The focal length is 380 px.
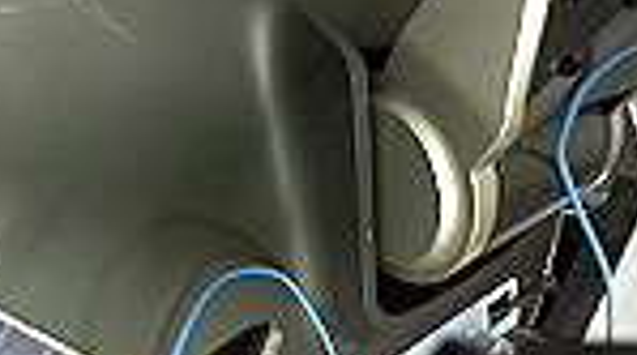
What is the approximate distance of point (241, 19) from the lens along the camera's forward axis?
21.0cm

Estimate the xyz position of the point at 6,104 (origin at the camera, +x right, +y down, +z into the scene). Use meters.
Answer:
(-0.128, -0.030, 0.158)

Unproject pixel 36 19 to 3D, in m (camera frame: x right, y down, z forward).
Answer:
(-0.119, -0.067, 0.163)

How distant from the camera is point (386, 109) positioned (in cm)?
20.2

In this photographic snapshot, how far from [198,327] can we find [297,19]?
0.174m

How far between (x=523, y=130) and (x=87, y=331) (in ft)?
0.731

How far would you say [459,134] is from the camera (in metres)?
0.180

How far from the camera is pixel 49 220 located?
0.167m

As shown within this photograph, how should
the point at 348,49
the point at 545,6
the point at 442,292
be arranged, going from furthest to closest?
the point at 442,292 → the point at 348,49 → the point at 545,6

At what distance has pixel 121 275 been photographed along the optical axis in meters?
0.185

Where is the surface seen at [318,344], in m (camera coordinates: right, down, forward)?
(0.000, 0.114, 0.258)

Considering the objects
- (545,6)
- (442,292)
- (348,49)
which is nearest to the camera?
(545,6)

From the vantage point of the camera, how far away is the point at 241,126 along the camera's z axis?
0.696 ft

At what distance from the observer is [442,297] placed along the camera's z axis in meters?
0.284

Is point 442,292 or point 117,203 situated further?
point 442,292

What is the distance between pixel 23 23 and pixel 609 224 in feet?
4.053

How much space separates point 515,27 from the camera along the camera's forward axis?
0.518 feet

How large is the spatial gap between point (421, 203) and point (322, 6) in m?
0.166

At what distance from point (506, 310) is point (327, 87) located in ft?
1.013

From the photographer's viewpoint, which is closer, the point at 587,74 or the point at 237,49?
the point at 587,74

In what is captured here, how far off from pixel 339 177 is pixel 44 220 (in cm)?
14.3

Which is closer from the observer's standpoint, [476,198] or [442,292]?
[476,198]

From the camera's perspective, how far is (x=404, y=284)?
29.0 centimetres
